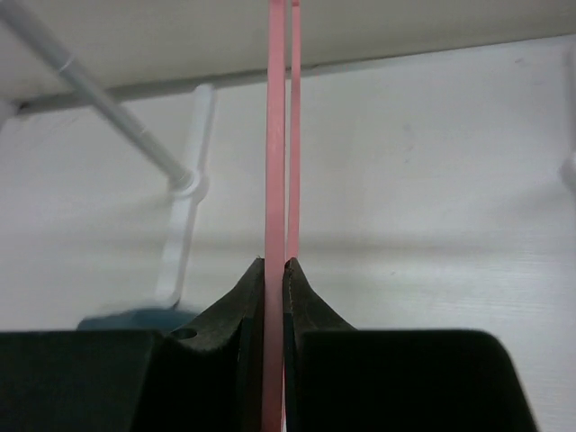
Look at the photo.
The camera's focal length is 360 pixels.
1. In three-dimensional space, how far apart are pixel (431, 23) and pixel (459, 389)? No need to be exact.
They're about 61 cm apart.
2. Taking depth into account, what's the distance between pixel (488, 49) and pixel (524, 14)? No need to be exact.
Around 6 cm, point to point.
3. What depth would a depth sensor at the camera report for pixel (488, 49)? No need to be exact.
Pixel (488, 49) sits about 51 cm away.
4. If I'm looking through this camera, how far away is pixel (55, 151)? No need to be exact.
About 68 cm from the camera.
